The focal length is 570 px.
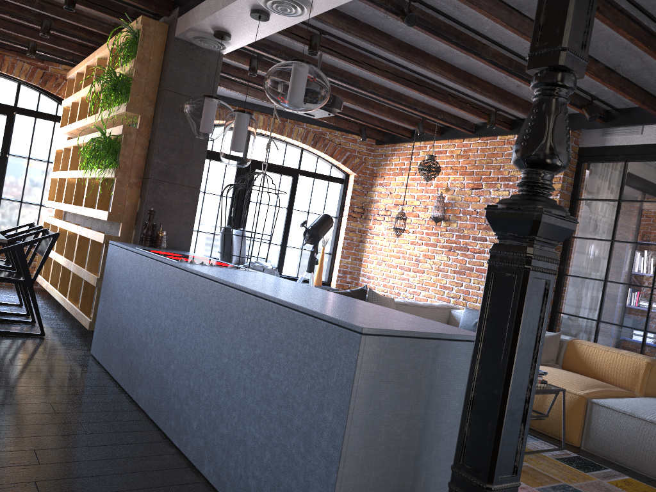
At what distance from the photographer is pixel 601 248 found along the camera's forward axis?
17.4 feet

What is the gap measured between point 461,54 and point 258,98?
2.81 metres

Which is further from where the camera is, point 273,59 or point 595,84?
point 273,59

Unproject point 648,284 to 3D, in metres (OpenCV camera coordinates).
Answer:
(2.78, 0.30, 4.92)

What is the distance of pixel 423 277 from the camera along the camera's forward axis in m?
6.82

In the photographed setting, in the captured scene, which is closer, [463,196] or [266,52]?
[266,52]

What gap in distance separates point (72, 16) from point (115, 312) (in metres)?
2.81

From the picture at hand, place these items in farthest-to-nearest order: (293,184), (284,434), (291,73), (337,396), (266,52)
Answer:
(293,184)
(266,52)
(291,73)
(284,434)
(337,396)

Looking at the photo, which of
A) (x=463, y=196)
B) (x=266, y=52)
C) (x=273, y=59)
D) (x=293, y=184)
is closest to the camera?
(x=266, y=52)

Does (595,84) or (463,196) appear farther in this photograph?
(463,196)

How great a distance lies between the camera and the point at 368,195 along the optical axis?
7.88 meters

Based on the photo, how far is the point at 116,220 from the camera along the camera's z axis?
427 centimetres

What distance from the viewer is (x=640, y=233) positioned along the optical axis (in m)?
5.03

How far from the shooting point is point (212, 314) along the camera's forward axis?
8.40 ft

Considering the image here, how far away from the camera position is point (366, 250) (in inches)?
305

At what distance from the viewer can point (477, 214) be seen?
6290 millimetres

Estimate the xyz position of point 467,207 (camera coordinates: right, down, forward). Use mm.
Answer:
(1580, -472, 6412)

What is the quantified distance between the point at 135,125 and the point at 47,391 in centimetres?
210

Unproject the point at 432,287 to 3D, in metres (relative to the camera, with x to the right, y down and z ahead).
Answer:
(1.23, 0.44, 6.69)

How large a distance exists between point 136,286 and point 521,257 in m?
2.55

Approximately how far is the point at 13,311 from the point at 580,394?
4.78 metres

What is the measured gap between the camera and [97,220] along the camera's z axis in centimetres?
532

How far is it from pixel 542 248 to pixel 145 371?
7.63 ft
